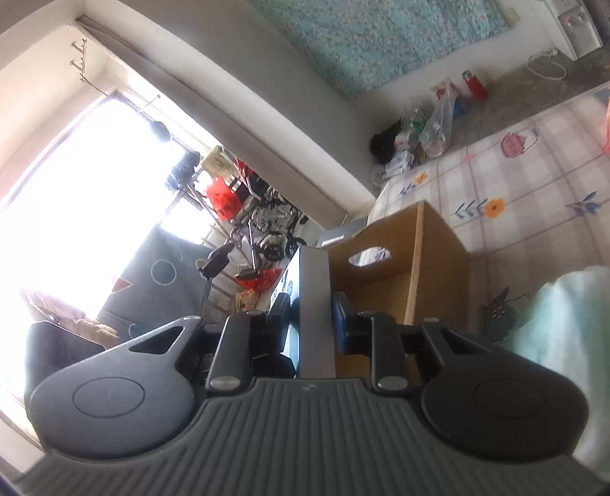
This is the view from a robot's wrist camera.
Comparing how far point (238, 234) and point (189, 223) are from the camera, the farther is point (189, 223).
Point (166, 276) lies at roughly 233 centimetres from the camera.
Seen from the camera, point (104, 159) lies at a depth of 231 centimetres.
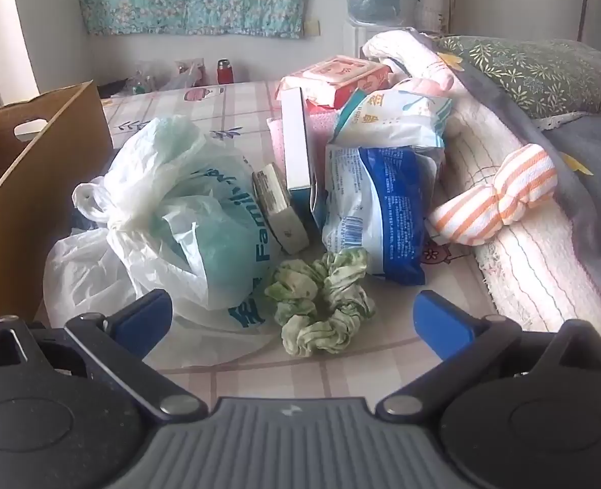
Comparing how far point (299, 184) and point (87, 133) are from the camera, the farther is point (87, 133).
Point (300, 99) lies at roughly 35 centimetres from the camera.
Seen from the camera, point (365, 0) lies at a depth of 148 centimetres.
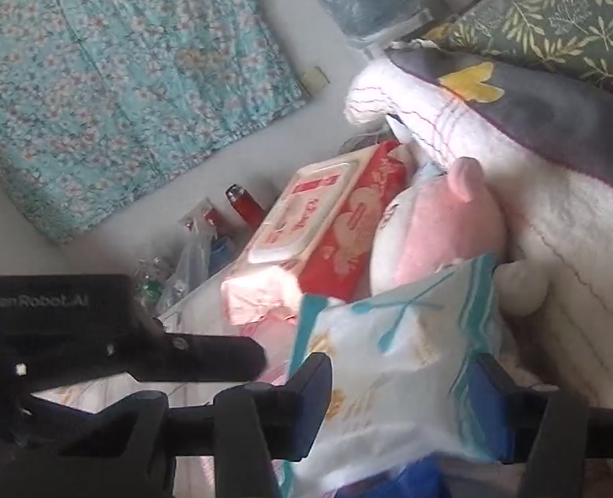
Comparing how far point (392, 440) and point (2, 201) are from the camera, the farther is point (2, 201).
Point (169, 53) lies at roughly 169 centimetres from the camera.
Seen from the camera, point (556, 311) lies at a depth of 20 centimetres.
